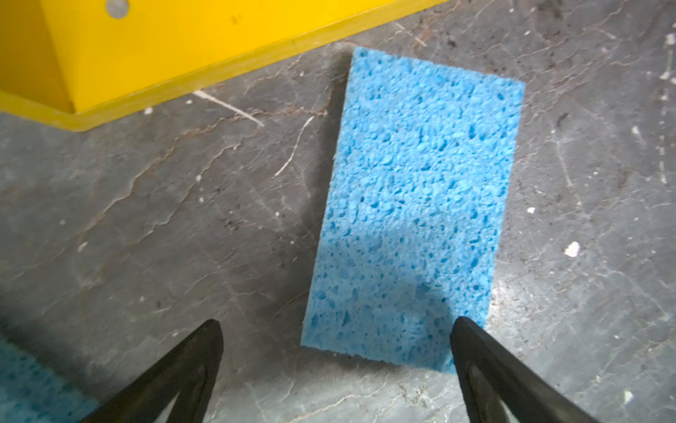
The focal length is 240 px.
**Question:** Guess how far point (277, 62) is from the lens.
(A) 11.6 cm
(B) 23.6 cm
(C) 48.0 cm
**Answer:** A

**Question:** I'm wondering how far point (80, 79) is from point (94, 356).
(A) 52.8 cm
(B) 11.9 cm
(C) 25.0 cm
(D) 111.5 cm
**Answer:** B

**Question:** Point (277, 62) from point (383, 170), distance?
(A) 7.3 cm
(B) 2.1 cm
(C) 3.9 cm
(D) 13.6 cm
**Answer:** A

**Question:** What's the z-distance of point (385, 390) from the camera?
(A) 1.7 cm
(B) 11.3 cm
(C) 3.2 cm
(D) 6.1 cm
**Answer:** B

